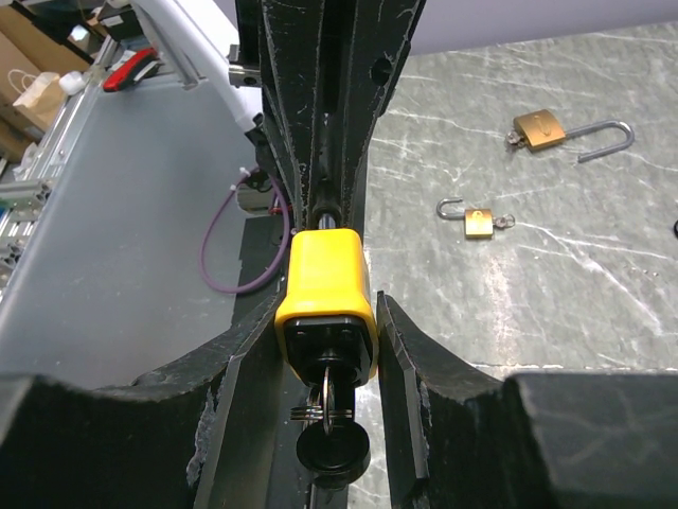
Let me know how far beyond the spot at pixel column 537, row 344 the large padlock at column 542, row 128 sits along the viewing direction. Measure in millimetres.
That's about 108 millimetres.

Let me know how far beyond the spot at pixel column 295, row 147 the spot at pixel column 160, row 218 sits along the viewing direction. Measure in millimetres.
That's about 471 millimetres.

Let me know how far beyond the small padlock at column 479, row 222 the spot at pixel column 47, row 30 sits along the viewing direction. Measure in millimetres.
That's about 907 millimetres.

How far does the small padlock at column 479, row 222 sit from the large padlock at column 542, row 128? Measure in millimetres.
Roughly 163 millimetres.

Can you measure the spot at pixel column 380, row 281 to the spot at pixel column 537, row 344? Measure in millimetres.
My estimate is 184 millimetres.

